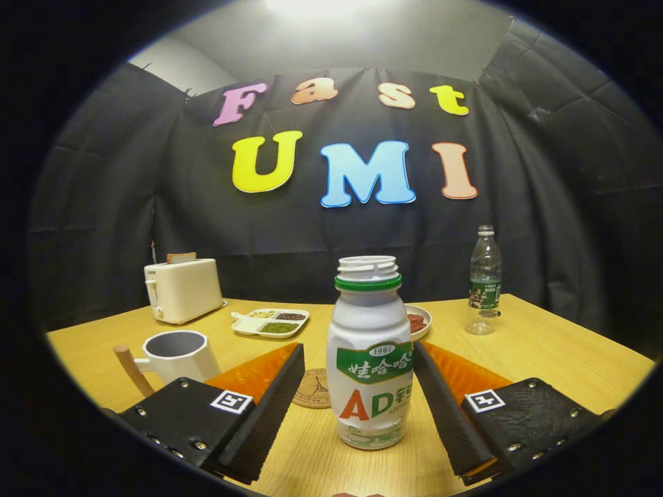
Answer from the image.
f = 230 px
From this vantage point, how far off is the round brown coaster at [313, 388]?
22.4 centimeters.
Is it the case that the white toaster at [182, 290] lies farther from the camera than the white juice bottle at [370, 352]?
Yes.
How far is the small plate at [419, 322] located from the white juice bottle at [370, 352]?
35.1 centimeters.
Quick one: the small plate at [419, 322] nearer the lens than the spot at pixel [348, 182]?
Yes.
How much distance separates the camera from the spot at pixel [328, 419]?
16.8 centimeters.
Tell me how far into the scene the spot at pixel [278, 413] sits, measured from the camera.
8.0 centimeters.
